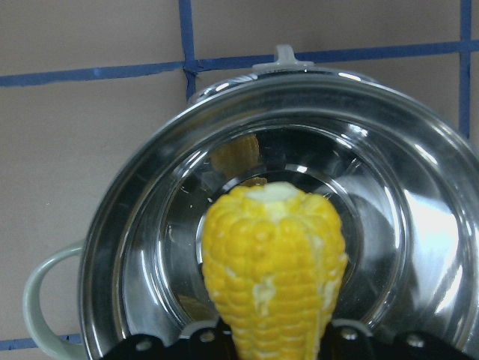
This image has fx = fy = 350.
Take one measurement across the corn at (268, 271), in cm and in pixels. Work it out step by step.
Real size ~ 4.6 cm
Endpoints: (203, 271), (343, 271)
Size in the image = 343 - 203 = 140 px
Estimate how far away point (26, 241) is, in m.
0.302
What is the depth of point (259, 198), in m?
0.113
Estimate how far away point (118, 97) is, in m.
0.284
